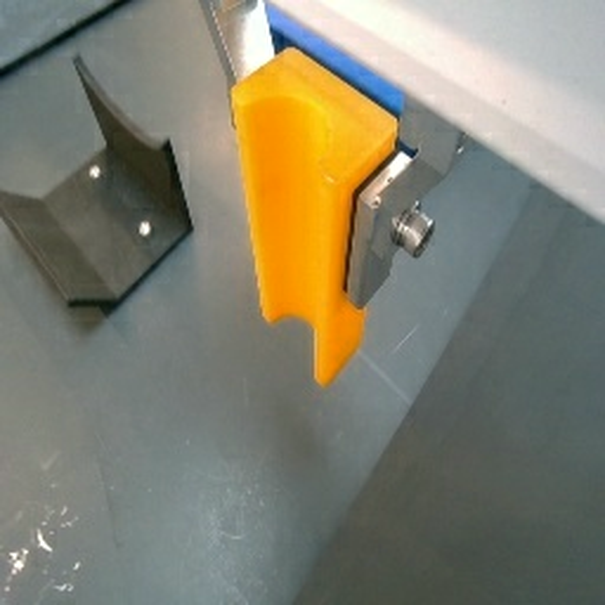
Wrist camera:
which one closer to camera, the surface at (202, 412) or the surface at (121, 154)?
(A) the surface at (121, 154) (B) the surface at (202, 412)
(B)
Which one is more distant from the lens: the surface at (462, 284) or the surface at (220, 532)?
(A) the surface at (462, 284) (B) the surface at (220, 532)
(A)
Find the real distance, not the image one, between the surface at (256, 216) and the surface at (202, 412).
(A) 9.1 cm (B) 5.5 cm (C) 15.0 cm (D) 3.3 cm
(C)
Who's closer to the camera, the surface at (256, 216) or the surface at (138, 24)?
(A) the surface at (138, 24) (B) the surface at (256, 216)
(B)
